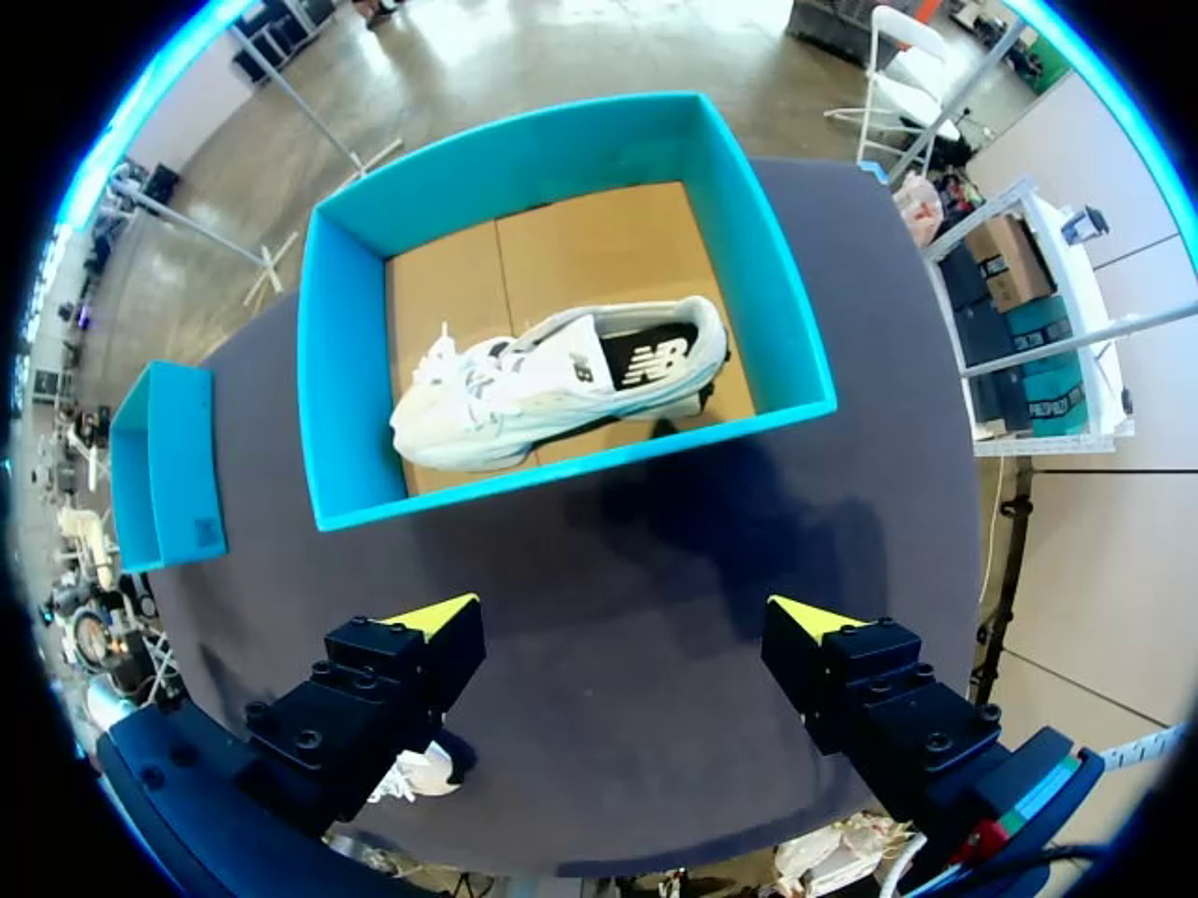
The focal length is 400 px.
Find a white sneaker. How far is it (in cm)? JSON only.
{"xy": [476, 410], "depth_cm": 26.9}
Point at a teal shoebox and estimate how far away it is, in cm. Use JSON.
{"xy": [510, 167], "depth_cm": 28.4}
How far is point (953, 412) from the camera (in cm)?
36.5
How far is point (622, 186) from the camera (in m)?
0.356
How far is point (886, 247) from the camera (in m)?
0.366
